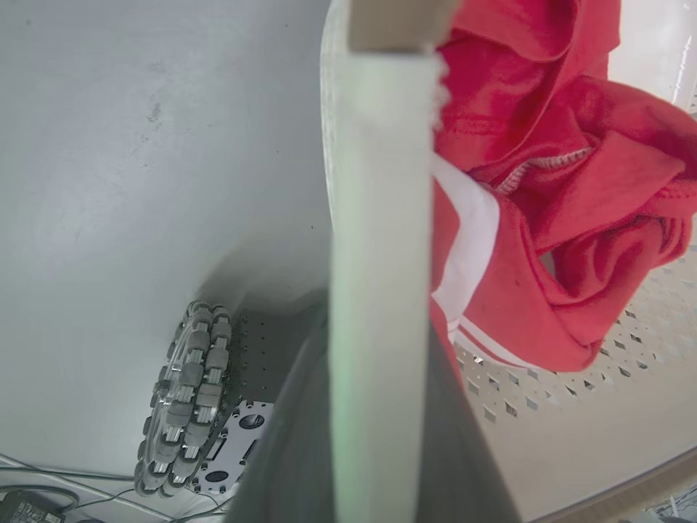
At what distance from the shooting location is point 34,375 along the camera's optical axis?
453 mm

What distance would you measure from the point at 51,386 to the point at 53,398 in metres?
0.02

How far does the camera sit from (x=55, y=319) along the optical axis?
42.0 cm

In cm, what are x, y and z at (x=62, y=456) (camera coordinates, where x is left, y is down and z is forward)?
(42.0, 28.7, 54.5)

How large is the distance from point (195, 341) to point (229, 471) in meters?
0.12

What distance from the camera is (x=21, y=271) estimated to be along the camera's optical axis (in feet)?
1.27

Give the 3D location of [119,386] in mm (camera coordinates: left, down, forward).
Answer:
(299, 163, 488)

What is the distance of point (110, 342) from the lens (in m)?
0.45

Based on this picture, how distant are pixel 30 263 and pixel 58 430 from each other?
27.2cm

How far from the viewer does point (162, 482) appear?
0.23 metres

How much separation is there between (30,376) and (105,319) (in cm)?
12.9

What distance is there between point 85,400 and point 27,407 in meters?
0.07

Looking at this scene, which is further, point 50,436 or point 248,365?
point 50,436

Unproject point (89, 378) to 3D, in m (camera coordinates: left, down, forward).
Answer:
(0.326, 0.147, 0.471)

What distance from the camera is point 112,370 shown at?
472 mm

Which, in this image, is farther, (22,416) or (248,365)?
(22,416)

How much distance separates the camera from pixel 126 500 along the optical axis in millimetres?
649

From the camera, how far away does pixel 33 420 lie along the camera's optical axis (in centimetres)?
49.1

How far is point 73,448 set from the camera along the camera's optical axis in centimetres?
53.9

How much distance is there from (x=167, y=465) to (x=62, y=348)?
0.31m
